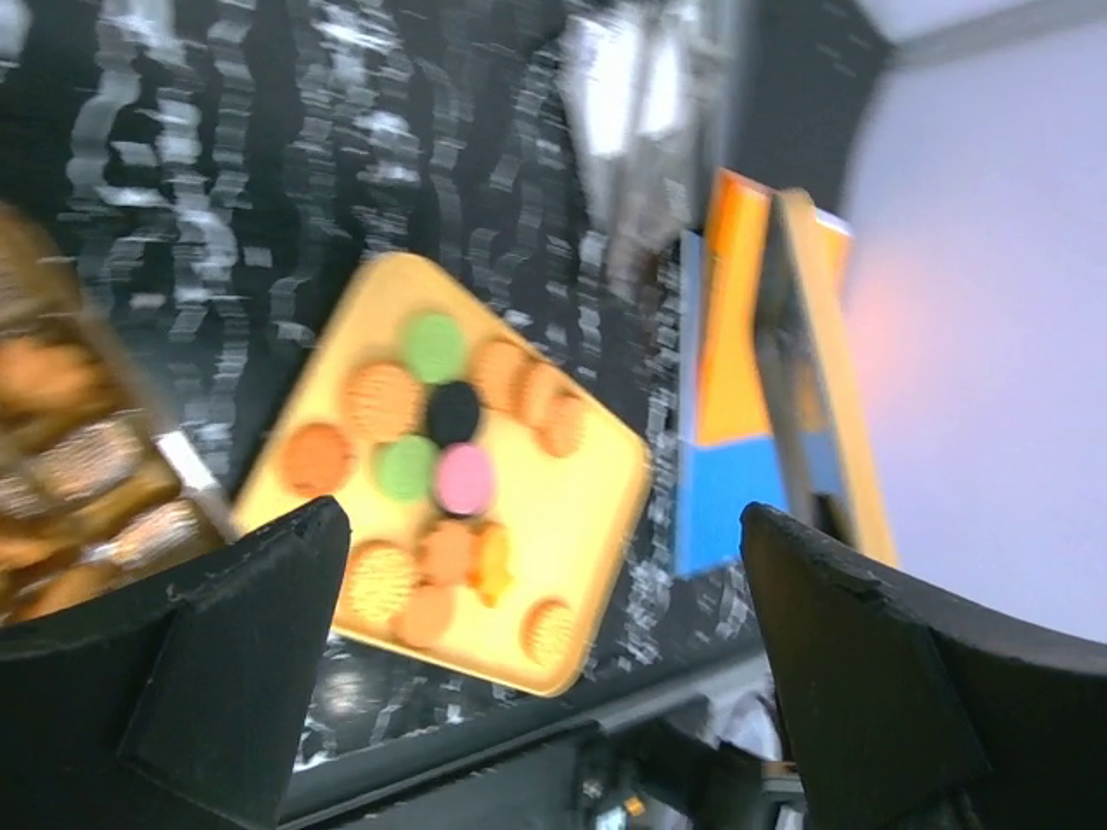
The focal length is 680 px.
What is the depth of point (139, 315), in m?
0.32
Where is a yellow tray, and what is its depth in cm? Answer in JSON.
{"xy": [566, 510], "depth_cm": 53.1}
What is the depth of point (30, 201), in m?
0.28
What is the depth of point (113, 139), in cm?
30.4
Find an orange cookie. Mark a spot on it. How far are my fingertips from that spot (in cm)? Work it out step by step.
Where the fingertips would meet: pixel (547, 508), depth ≈ 14.9 cm
Orange cookie: pixel (317, 457), depth ≈ 37.5 cm
Ahead = object depth − fingertip depth = 37.5 − 14.9 = 22.6 cm
Right of the fingertips ≈ -13.1 cm
Down from the fingertips ≈ 0.1 cm
Straight-line distance = √(ahead² + right² + down²) = √(22.6² + (-13.1)² + 0.1²) = 26.1 cm
